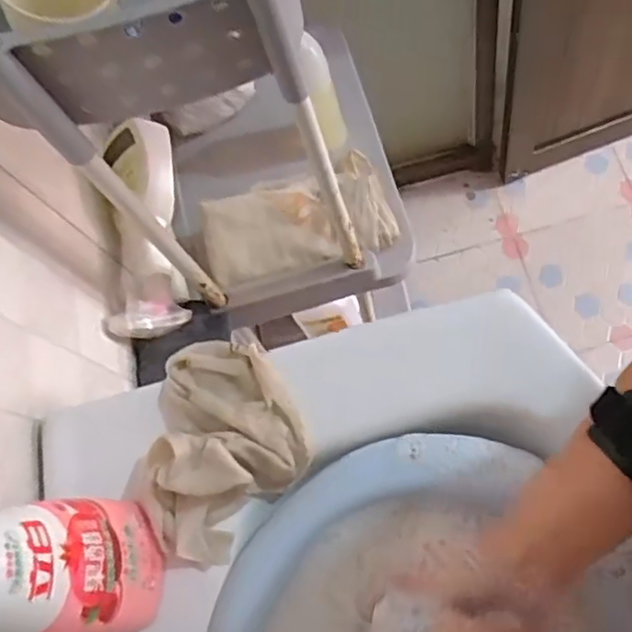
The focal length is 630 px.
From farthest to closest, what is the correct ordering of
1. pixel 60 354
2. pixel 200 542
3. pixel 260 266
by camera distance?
pixel 260 266 → pixel 60 354 → pixel 200 542

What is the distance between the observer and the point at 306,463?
47.5 cm

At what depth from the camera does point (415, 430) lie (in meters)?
0.472

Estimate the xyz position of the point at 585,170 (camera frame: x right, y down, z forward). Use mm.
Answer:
(649, -351, 1416)

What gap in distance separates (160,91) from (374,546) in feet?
1.212

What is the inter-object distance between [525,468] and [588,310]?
0.891 m

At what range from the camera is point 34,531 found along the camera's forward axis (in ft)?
1.179

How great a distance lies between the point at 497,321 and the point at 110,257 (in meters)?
0.466

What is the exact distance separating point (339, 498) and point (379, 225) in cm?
42.5

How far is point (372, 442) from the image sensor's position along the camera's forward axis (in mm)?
474

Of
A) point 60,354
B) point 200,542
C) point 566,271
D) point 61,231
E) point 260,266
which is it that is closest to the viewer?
point 200,542

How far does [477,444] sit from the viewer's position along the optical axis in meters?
0.459

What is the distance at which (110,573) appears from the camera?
40.8 cm

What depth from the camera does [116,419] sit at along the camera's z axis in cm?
52.8

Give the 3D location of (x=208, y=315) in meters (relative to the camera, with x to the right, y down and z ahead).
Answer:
(-0.115, -0.002, 0.765)

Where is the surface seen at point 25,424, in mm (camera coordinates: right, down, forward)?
(-209, 81, 522)

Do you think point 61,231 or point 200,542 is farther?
point 61,231

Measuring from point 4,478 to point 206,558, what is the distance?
0.148 meters

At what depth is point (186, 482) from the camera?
44.9 centimetres

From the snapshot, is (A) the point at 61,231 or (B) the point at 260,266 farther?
(B) the point at 260,266

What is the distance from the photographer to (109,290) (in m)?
0.740

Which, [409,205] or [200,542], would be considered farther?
[409,205]

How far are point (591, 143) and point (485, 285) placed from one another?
440mm
